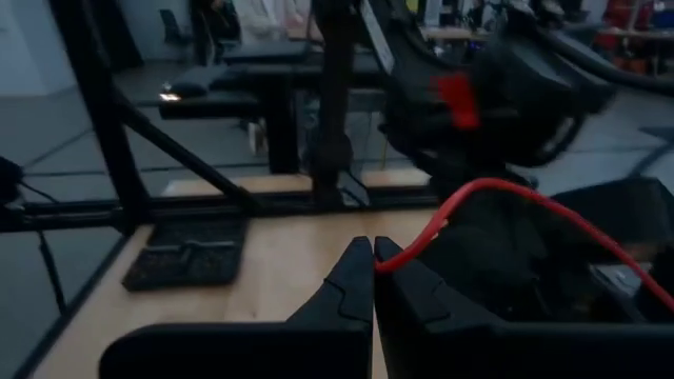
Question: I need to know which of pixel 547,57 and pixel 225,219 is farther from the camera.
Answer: Pixel 225,219.

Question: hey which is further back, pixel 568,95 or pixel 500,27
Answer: Pixel 500,27.

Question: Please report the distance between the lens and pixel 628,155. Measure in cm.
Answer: 301.0 cm.

